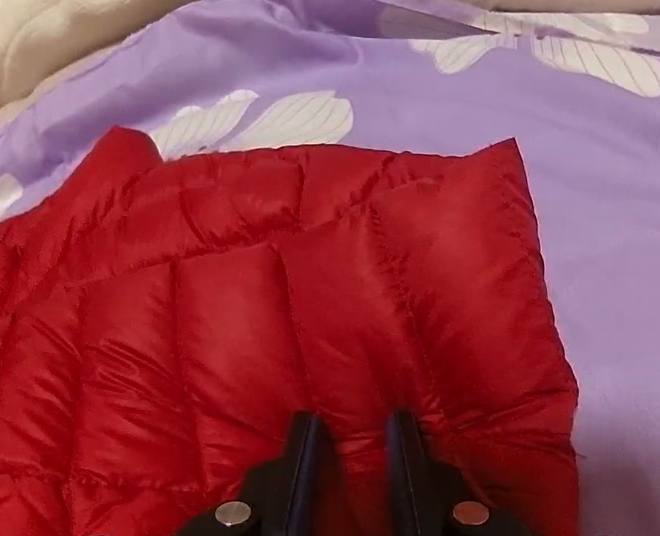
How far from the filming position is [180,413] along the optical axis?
119 millimetres

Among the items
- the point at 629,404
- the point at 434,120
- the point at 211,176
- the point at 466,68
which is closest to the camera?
the point at 629,404

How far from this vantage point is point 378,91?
0.835ft

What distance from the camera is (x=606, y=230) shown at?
0.137 meters

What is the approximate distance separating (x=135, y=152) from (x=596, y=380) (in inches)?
8.22

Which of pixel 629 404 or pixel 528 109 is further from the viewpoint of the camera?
pixel 528 109

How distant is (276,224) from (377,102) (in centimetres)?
12.9

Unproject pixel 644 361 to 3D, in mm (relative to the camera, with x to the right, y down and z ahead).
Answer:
(85, 24, 102)

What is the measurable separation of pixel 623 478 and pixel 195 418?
0.112 metres

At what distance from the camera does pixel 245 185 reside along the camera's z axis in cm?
16.7

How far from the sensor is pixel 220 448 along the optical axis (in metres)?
0.112

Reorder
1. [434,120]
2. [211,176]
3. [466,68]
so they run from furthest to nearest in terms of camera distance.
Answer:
[466,68]
[434,120]
[211,176]

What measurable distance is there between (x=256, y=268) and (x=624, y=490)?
0.390 feet

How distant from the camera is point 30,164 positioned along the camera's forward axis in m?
0.334

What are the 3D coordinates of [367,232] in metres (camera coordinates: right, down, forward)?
(0.011, -0.010, 0.134)

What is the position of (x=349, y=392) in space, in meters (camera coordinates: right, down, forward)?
(0.005, 0.031, 0.114)

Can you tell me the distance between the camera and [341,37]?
0.994 ft

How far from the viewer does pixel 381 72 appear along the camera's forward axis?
10.75 inches

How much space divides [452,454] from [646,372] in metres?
0.058

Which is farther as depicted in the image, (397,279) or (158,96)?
(158,96)

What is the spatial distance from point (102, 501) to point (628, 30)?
41.2cm

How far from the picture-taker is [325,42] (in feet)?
0.993

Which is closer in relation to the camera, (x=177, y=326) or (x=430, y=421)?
(x=430, y=421)
